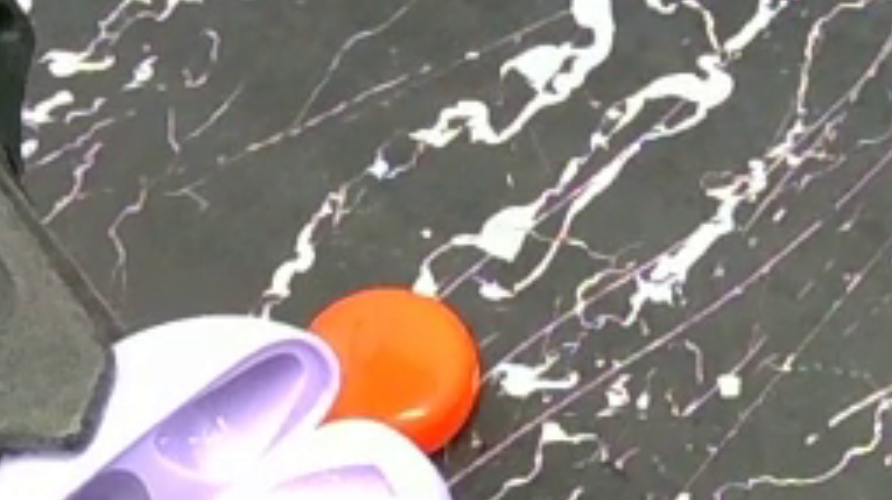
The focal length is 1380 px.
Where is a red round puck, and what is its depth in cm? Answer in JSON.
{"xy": [397, 365], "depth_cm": 35.7}
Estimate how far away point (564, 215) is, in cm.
39.9
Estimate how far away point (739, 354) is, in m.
0.374
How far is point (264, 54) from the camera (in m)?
0.433
